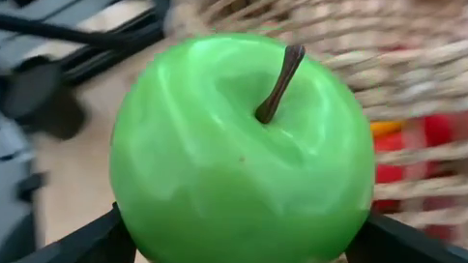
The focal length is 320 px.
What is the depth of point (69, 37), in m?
0.508
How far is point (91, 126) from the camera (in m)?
0.530
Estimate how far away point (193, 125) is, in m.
0.071
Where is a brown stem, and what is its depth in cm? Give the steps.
Position in the image: (281, 81)
Endpoints: (261, 122), (298, 45)
Apparent size = √((298 - 261)² + (122 - 45)²) = 85 px
Physical size ≈ 2.1 cm
Distance from the camera = focal length × physical size / apparent size = 320 × 2.1 / 85 = 7.9 cm
